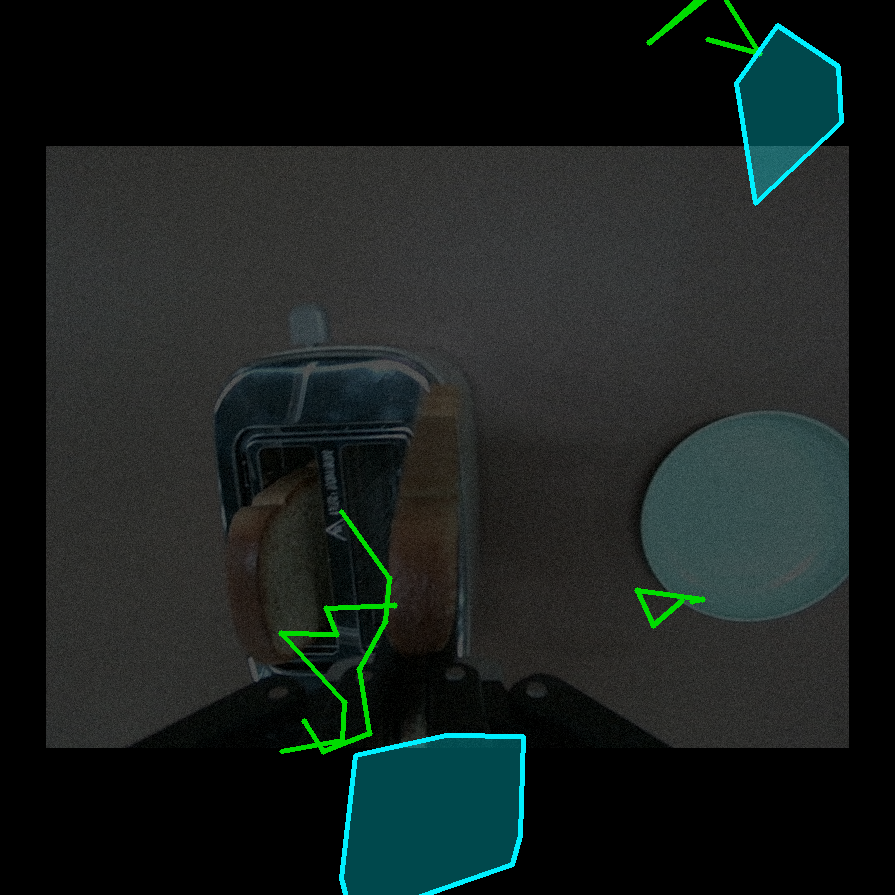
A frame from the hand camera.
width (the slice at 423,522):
0.7 inches
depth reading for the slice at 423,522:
5.0 inches
